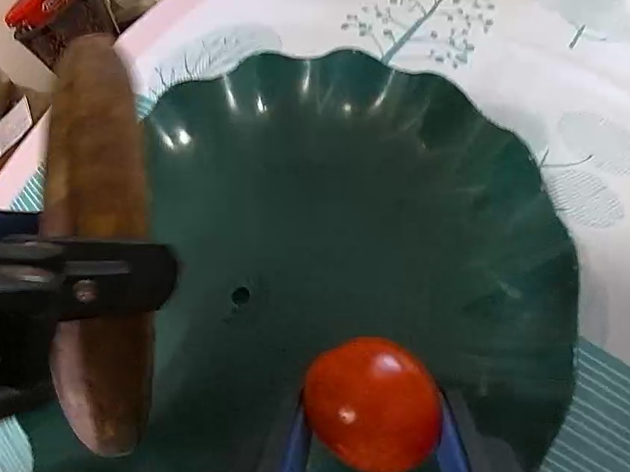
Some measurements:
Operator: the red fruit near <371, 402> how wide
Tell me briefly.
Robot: To grasp the red fruit near <371, 402>, the gripper must open about 0.037 metres.
